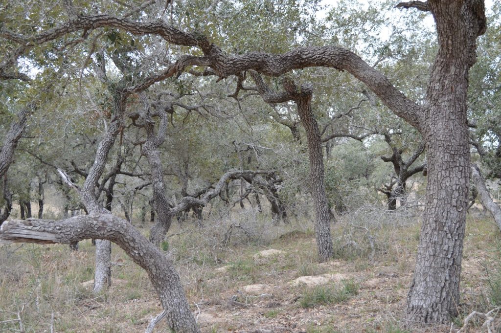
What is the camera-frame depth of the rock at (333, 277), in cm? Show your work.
Edges: (322, 276), (346, 275)
Real span across the view: about 38.3 cm
Span in the image = sqrt((346 - 322)^2 + (276 - 275)^2) = 24 px
Focal length: about 380 px
Depth = focal length * real span / span in the image = 380 * 38.3 / 24 = 606.4 cm
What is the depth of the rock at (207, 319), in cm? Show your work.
Edges: (196, 318), (216, 318)
Real span across the view: about 25.3 cm
Span in the image = 216 - 196 = 20 px
Depth = focal length * real span / span in the image = 380 * 25.3 / 20 = 480.7 cm
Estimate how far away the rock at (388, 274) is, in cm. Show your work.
Edges: (377, 274), (397, 275)
Real span across the view: about 31.9 cm
Span in the image = sqrt((397 - 377)^2 + (275 - 274)^2) = 20 px
Depth = focal length * real span / span in the image = 380 * 31.9 / 20 = 606.1 cm
